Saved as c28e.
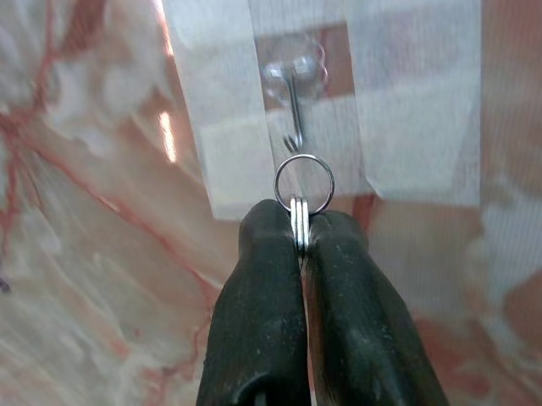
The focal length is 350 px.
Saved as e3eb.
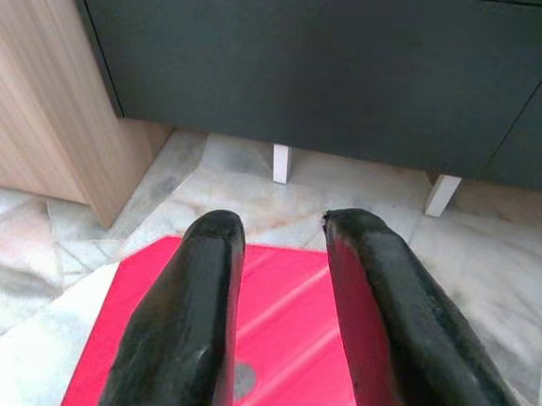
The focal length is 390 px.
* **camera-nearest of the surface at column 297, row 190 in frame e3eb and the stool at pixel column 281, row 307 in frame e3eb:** The stool at pixel column 281, row 307 in frame e3eb.
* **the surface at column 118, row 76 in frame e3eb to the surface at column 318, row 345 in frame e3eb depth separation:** 47.3 centimeters.
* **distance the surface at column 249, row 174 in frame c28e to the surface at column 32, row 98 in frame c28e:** 11.7 centimeters.
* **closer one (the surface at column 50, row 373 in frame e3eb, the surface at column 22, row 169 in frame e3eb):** The surface at column 50, row 373 in frame e3eb.
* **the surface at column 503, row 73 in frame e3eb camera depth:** 59.5 centimeters.
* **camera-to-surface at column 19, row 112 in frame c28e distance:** 17.3 centimeters.
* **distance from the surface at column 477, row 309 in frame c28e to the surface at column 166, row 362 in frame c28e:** 18.3 centimeters.
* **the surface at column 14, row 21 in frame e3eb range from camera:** 58.7 centimeters.
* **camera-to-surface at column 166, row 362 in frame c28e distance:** 22.1 centimeters.
